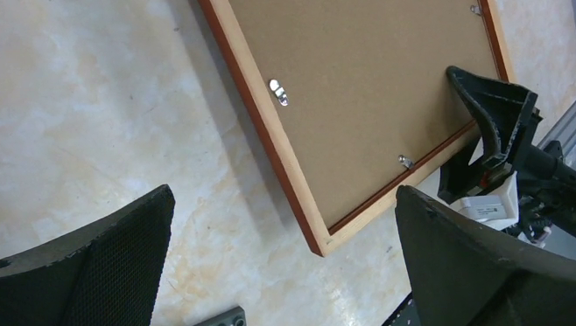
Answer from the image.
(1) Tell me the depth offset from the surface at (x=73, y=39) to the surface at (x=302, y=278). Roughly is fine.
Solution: Depth-wise, the surface at (x=302, y=278) exceeds the surface at (x=73, y=39) by 135 millimeters.
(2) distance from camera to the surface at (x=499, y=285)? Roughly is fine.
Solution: The camera sees the surface at (x=499, y=285) at a depth of 77 millimeters.
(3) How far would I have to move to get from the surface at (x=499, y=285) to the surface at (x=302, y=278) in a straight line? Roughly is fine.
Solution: A straight line from the surface at (x=499, y=285) to the surface at (x=302, y=278) would be 326 millimeters long.
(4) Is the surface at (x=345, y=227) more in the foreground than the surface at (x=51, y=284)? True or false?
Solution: False.
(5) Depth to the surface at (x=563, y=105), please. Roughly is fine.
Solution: From the viewpoint of this photo, the surface at (x=563, y=105) is 657 millimeters away.
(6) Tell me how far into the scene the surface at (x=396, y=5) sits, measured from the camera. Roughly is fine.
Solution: Seen from the camera, the surface at (x=396, y=5) lies at a depth of 368 millimeters.
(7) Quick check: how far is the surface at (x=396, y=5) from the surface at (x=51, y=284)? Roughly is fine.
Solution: The surface at (x=396, y=5) and the surface at (x=51, y=284) are 378 millimeters apart.
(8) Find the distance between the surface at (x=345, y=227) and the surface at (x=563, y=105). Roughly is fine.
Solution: The surface at (x=345, y=227) and the surface at (x=563, y=105) are 562 millimeters apart.
